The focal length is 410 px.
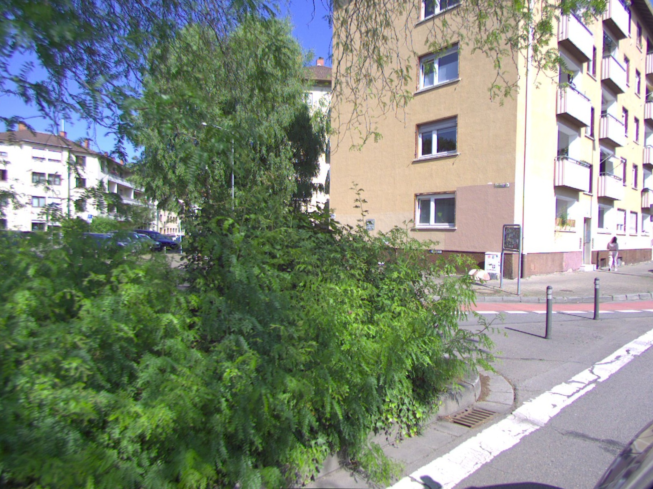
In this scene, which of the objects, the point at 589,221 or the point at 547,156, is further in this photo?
the point at 589,221

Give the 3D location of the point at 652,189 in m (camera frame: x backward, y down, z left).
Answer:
(-26.53, -3.46, -21.14)

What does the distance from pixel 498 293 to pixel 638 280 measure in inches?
310

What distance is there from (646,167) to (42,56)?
33.3 m

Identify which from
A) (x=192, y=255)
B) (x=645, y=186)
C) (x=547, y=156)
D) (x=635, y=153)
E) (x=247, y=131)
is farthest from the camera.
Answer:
(x=645, y=186)

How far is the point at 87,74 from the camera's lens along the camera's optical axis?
1.66 metres

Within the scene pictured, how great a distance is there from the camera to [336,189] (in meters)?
20.6

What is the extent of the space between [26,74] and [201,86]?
0.68m

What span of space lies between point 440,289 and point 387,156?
320 inches

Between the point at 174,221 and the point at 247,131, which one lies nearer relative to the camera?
the point at 174,221

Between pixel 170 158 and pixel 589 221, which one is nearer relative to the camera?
pixel 589 221

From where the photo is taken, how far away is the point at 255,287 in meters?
3.81

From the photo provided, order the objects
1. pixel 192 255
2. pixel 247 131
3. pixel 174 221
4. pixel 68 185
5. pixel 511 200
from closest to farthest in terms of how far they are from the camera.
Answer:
pixel 174 221
pixel 247 131
pixel 192 255
pixel 511 200
pixel 68 185

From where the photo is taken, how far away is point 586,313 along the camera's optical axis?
28.7ft

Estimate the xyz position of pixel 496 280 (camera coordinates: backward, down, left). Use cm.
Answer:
(-1379, 116, -575)

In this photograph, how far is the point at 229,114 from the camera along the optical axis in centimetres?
227

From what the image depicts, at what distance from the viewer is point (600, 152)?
65.4ft

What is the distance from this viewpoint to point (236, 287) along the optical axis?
12.3 ft

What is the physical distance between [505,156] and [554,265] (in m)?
5.26

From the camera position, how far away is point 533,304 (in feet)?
32.5

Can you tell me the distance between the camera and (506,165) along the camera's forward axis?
46.4ft

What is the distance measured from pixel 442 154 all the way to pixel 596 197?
9191 millimetres

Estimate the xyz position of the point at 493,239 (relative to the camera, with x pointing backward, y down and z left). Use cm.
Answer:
(-1451, -18, -594)
